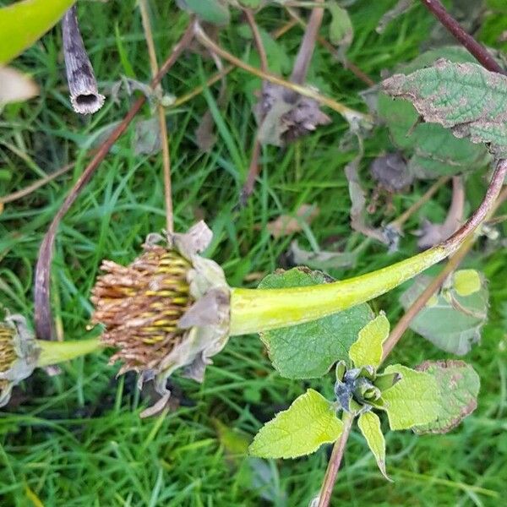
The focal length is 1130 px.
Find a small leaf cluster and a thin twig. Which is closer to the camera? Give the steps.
Small leaf cluster: pixel (369, 399), depth ≈ 40.4 cm
Thin twig: pixel (73, 196), depth ≈ 47.6 cm
Compare the depths: 40.4 < 47.6
Answer: small leaf cluster
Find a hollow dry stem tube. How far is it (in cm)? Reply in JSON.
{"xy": [79, 68], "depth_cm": 40.4}
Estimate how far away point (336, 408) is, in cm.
40.6
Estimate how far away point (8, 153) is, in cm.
56.2
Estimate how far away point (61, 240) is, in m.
0.554
